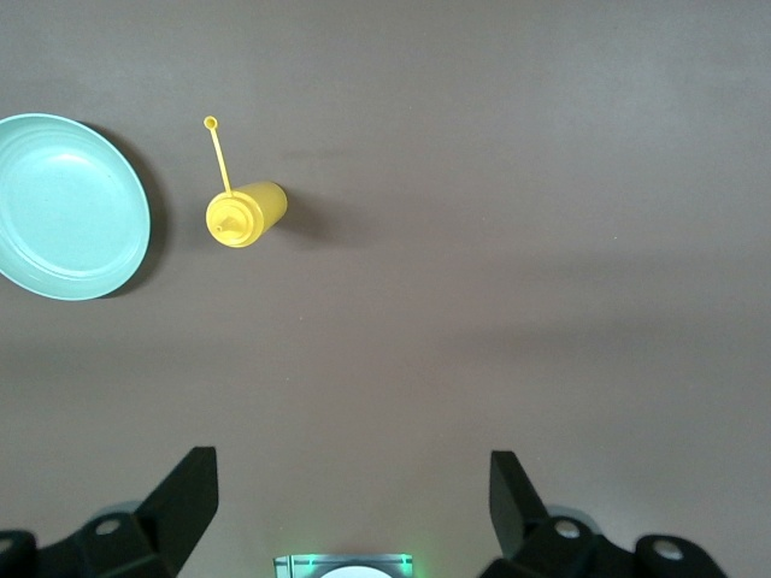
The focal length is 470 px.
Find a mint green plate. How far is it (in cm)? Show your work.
Pixel: (74, 201)
Edges: (75, 122), (75, 299)
Span in pixels = 299 - 122 = 177 px
Real span ~ 19.2 cm
Depth = focal length * real span / span in pixels = 470 * 19.2 / 177 = 51.0 cm
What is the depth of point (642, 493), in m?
0.63
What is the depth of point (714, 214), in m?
0.53
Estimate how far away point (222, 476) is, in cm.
62.0
